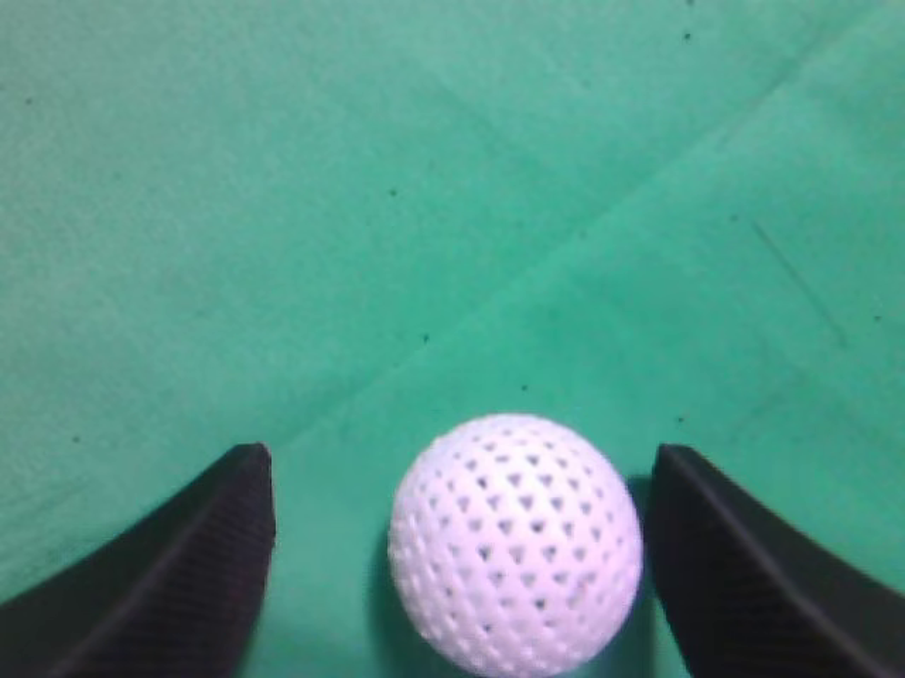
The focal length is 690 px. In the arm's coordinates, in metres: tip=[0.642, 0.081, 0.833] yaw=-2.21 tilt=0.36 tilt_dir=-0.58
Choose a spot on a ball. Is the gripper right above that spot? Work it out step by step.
Ball: pixel (515, 540)
Where the gripper would land: (465, 498)
Gap right in the image ~ 0.008 m
Gap up in the image ~ 0.001 m
Image right, in the arm's axes = (cos(yaw), sin(yaw)) = (cos(-2.21), sin(-2.21)) = (-0.597, -0.803)
Image up, in the arm's axes = (-sin(yaw), cos(yaw)) = (0.803, -0.597)
Move = gap right * image right + gap up * image up = 0.008 * (-0.597, -0.803) + 0.001 * (0.803, -0.597) = (-0.004, -0.007) m
Goal = tip + move = (0.642, 0.081) + (-0.004, -0.007) = (0.638, 0.074) m
Distance to move = sqrt((-0.004)**2 + (-0.007)**2) = 0.008 m
Lined up (within 0.02 m)? 0.008 < 0.02, so yes
